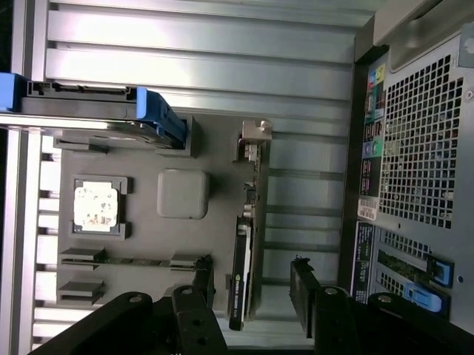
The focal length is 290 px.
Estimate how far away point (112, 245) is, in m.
0.306
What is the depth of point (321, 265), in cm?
31.7
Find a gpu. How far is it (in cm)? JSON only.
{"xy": [241, 278], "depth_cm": 23.6}
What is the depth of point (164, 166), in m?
0.306
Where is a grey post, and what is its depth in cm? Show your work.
Position in the image: (181, 194)
Opposite edges: (157, 192), (208, 195)
Size in the image = √((208 − 157)² + (195 − 192)²) = 51 px
Physical size ≈ 2.9 cm
Depth = focal length × physical size / size in the image = 290 × 2.9 / 51 = 16.5 cm
